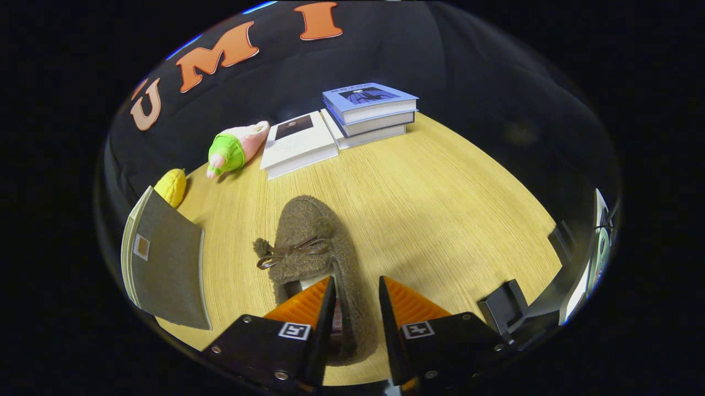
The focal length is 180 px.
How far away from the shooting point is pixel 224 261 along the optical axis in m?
0.239

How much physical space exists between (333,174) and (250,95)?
0.553 meters

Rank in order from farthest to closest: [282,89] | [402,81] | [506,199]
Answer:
1. [402,81]
2. [282,89]
3. [506,199]

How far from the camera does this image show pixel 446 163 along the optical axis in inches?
11.24

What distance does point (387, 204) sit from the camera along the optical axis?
10.01 inches

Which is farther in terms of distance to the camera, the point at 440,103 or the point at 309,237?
the point at 440,103

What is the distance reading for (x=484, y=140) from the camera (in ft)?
2.084

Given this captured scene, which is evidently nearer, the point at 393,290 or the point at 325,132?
the point at 393,290

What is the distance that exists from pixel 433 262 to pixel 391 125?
0.305 m

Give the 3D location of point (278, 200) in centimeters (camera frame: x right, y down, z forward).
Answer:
(-14.0, -1.0, 30.2)

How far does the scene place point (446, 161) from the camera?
0.942 feet

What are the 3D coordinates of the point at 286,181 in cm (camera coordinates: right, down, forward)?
(-14.0, -5.4, 33.4)

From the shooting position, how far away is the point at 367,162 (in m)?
0.321

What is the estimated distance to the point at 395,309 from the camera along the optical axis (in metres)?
0.090

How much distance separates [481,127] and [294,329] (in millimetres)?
924

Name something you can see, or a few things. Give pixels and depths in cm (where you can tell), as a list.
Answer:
- yellow toy (172,186)
- green-and-pink toy (236,147): 34.2 cm
- wooden table (441,220): 22.1 cm
- white book (297,144): 35.2 cm

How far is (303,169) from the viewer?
1.130 feet

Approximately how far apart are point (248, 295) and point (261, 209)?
17.5 centimetres
